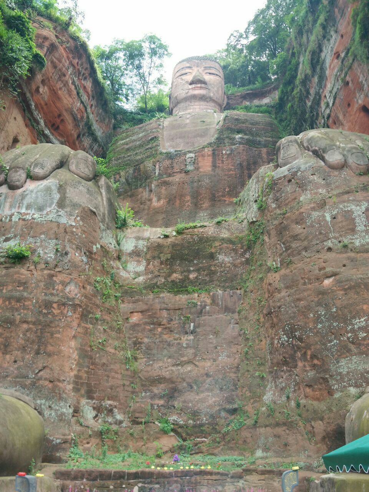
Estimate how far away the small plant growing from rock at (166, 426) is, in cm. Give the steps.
Edges: (166, 417), (166, 433)
Physical size ≈ 30.7 cm
Size in pixels = 433 - 417 = 16 px
Focal length ≈ 490 px
Distance = focal length * physical size / size in pixels = 490 * 30.7 / 16 = 940.2 cm
